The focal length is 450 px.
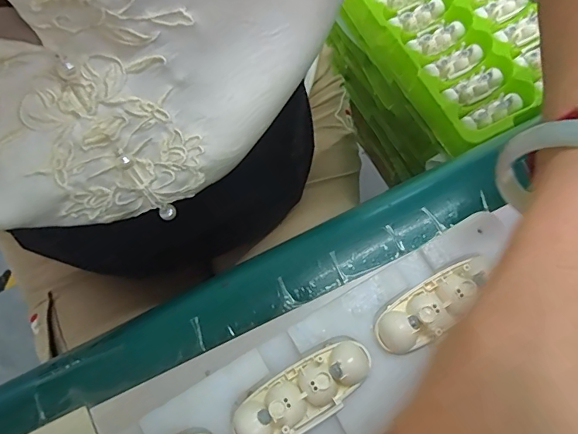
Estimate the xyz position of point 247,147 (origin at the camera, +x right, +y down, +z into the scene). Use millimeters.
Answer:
(-23, -39, 262)

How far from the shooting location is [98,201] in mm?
249

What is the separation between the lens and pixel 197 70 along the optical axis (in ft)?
0.789

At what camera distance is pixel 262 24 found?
0.746 ft

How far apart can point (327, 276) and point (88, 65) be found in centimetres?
15.3

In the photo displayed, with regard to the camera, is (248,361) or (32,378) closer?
(248,361)

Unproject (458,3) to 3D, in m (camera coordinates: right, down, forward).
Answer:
(0.159, -0.199, 0.423)

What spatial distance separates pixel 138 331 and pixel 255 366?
0.225 feet

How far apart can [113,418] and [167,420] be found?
0.110ft

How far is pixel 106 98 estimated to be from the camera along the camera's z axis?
0.763 ft

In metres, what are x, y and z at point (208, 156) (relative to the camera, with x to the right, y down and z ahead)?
(-0.044, -0.034, 0.259)

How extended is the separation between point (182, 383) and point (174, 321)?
31mm

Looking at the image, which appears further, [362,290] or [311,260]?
[311,260]

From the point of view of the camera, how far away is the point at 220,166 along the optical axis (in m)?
0.265

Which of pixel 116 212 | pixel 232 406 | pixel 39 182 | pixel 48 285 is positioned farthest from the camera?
pixel 48 285

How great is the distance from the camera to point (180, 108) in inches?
9.73

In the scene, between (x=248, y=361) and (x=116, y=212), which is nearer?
(x=248, y=361)

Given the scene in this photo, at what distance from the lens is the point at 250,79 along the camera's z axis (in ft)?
0.797

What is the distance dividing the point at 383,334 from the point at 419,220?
7.1 cm

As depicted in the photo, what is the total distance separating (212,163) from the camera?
262 millimetres

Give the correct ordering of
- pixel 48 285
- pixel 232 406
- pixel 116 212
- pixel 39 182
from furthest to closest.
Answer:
pixel 48 285
pixel 116 212
pixel 39 182
pixel 232 406

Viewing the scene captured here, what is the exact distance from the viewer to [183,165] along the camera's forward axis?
260 millimetres
